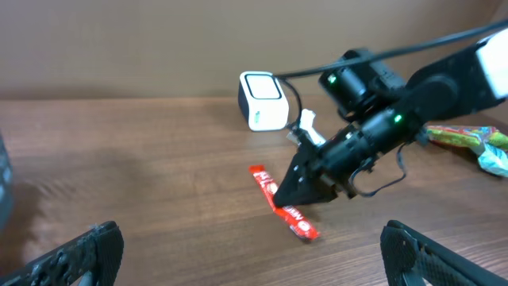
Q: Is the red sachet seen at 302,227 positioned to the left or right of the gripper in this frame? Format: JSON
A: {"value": "right"}
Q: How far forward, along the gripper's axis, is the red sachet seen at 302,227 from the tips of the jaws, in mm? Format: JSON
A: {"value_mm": 189}
